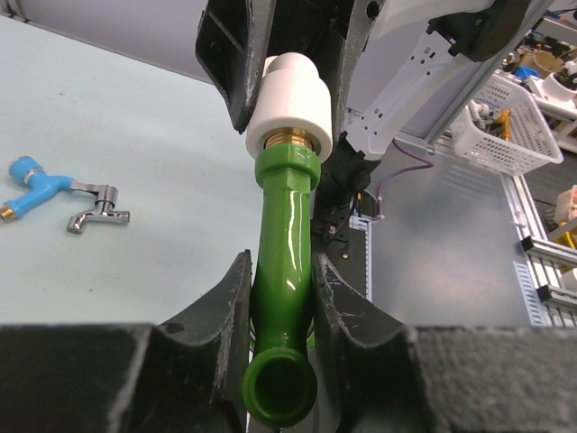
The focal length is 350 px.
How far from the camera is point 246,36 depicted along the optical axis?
155 mm

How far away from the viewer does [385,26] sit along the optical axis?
0.337 metres

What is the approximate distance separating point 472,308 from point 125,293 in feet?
1.938

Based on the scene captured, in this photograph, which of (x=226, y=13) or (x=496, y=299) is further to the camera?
(x=496, y=299)

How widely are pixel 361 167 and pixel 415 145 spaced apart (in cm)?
39.1

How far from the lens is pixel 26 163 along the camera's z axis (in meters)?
0.520

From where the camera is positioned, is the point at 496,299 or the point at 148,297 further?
the point at 496,299

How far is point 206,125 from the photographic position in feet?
2.366

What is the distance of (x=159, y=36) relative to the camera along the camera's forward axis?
2.627 feet

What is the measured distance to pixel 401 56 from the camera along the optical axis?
0.781m

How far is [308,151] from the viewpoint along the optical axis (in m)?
0.142

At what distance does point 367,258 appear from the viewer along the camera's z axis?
639 millimetres

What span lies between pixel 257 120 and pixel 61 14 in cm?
92.0

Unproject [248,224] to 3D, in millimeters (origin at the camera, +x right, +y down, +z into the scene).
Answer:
(-75, 9, 614)

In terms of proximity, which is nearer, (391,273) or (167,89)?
(391,273)

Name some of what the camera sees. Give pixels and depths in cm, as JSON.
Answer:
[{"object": "white elbow fitting", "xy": [290, 99], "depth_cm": 14.3}, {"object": "glossy bright green faucet", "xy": [287, 225], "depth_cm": 12.7}, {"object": "blue-handled chrome faucet", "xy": [45, 187], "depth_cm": 52.2}, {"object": "desk", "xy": [135, 135], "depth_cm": 65.4}]

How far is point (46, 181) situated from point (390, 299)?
580 mm

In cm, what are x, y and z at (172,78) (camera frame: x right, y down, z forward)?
(-26.4, -31.1, 77.7)
